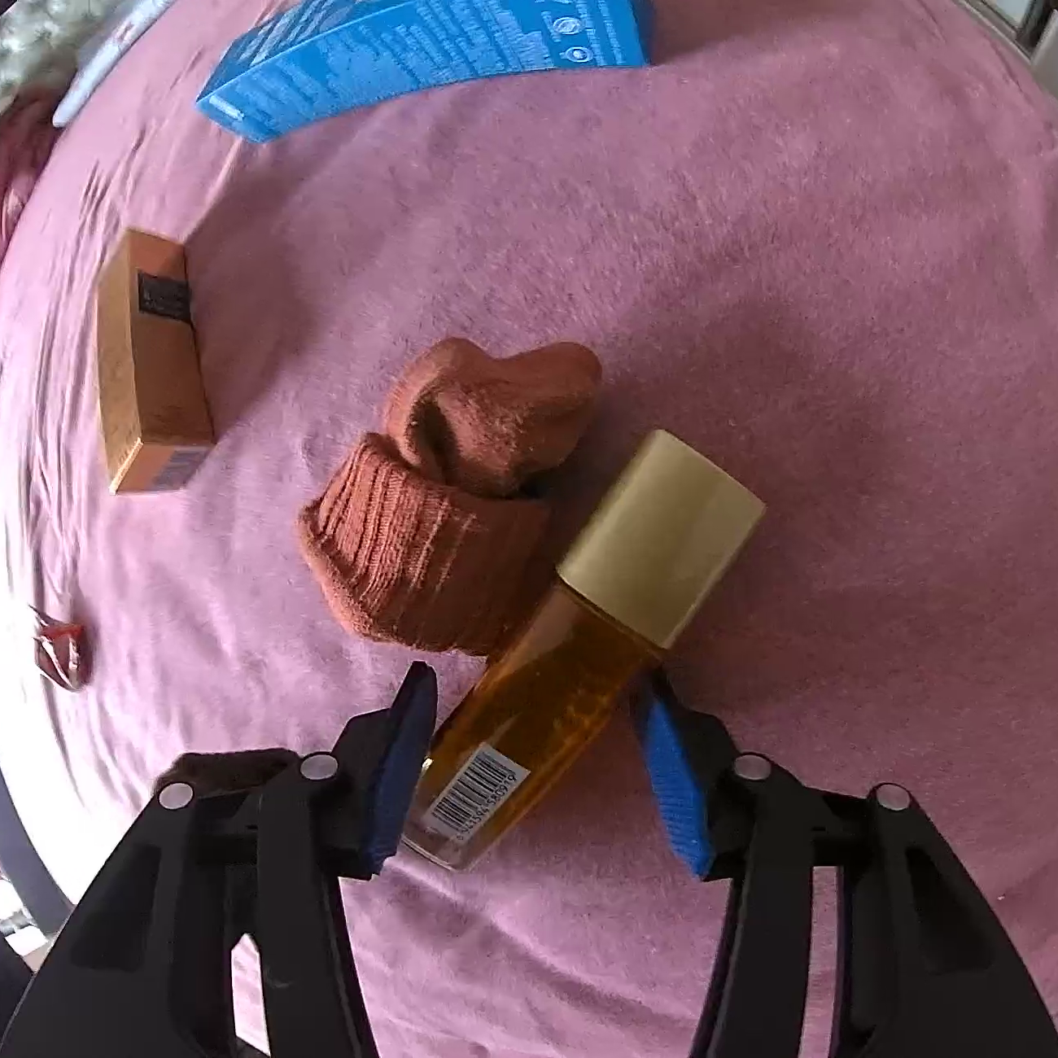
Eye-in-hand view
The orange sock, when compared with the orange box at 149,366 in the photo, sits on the right.
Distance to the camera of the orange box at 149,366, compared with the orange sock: farther.
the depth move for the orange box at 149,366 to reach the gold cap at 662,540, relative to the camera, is closer
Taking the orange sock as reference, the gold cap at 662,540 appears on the right side in the photo.
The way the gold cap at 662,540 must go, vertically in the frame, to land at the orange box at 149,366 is up.
